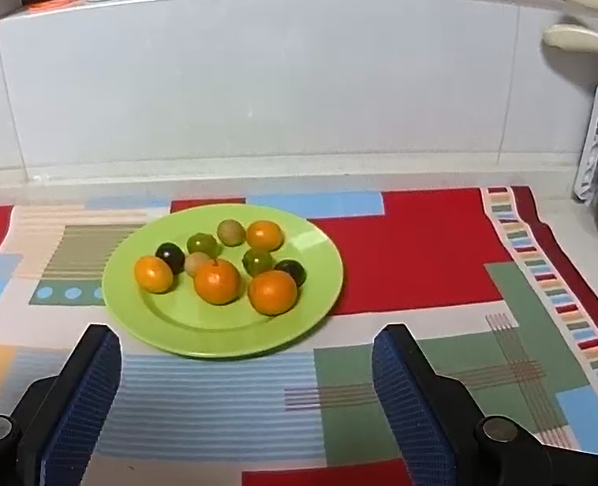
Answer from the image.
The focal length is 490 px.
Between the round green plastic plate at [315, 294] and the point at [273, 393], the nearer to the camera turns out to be the point at [273, 393].
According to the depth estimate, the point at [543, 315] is 16.0 inches from the camera.
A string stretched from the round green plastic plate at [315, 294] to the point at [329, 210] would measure 5.8 inches.
